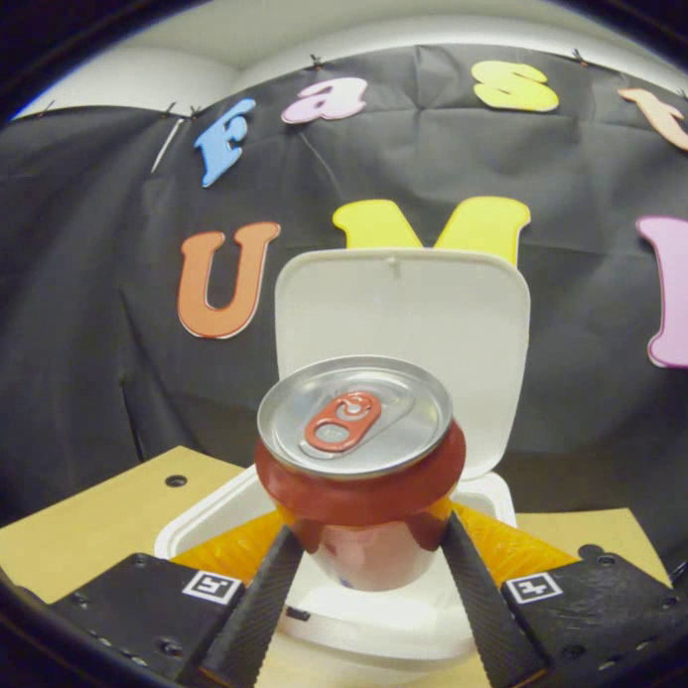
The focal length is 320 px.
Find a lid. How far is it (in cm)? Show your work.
Location: (353, 413)
Edge pixels: (258, 425), (450, 409)
Size in pixels = sqrt((450 - 258)**2 + (425 - 409)**2) = 193 px
True size ~ 5.4 cm
Distance from the camera = focal length * true size / size in pixels = 320 * 5.4 / 193 = 9.0 cm
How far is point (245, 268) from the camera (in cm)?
62.5
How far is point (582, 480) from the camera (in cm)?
45.8
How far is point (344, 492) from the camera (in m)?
0.075
